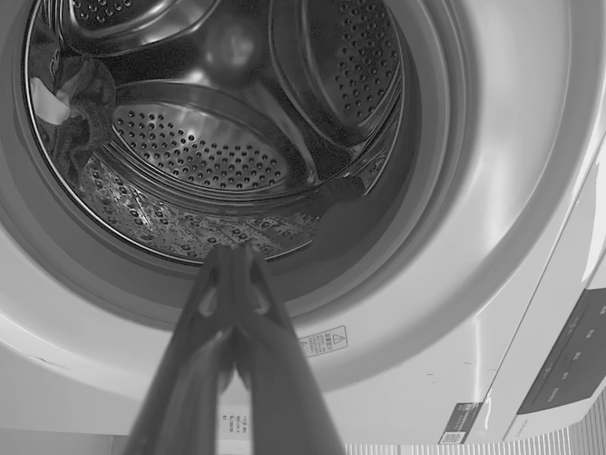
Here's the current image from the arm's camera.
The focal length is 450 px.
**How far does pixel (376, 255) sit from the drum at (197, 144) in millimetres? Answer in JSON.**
{"value_mm": 451}

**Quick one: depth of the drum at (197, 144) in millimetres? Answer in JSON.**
{"value_mm": 710}

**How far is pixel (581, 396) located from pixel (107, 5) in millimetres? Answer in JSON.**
{"value_mm": 735}

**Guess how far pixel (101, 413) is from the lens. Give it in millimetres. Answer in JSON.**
{"value_mm": 410}

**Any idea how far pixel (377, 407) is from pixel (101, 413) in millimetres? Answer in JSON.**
{"value_mm": 266}

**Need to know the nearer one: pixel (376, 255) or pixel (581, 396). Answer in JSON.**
{"value": "pixel (376, 255)"}

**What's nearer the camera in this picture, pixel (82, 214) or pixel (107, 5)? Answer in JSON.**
{"value": "pixel (82, 214)"}

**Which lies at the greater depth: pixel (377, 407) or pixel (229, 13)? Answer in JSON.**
{"value": "pixel (229, 13)"}

